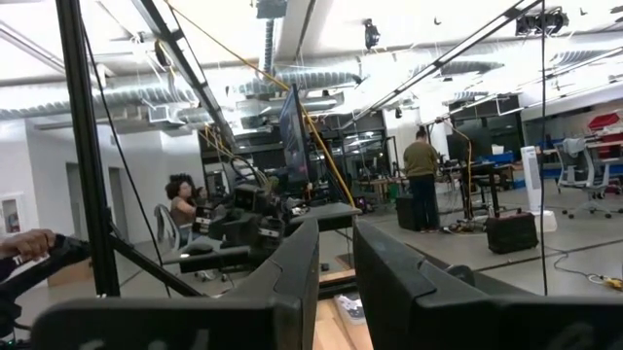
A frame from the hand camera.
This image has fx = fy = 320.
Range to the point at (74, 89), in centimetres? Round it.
Roughly 67 centimetres.

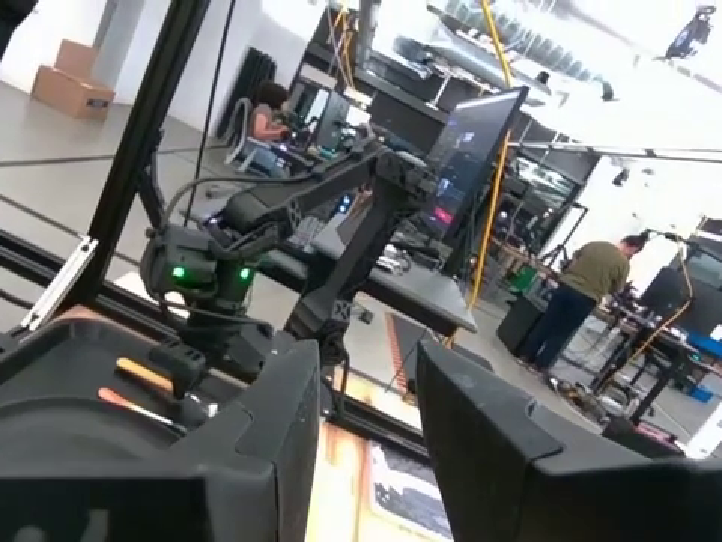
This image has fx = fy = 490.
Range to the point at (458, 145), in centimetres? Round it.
Roughly 134 centimetres.

